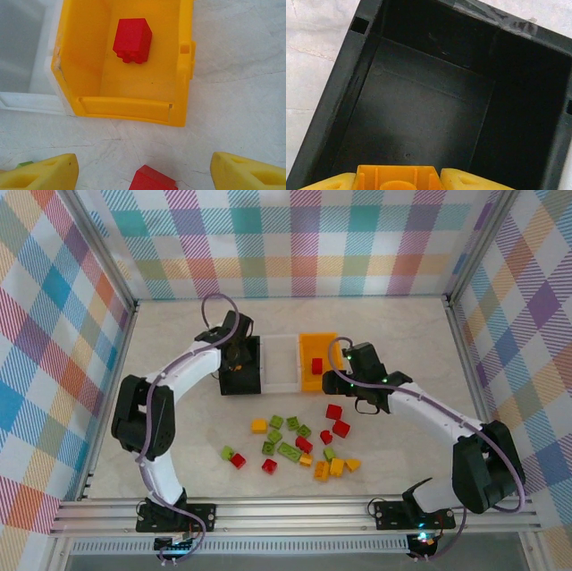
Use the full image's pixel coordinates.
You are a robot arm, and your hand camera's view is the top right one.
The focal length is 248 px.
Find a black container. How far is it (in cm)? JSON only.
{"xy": [343, 97], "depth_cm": 11.0}
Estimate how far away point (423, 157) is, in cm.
18.6
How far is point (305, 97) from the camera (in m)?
0.183
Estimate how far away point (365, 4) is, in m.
0.115
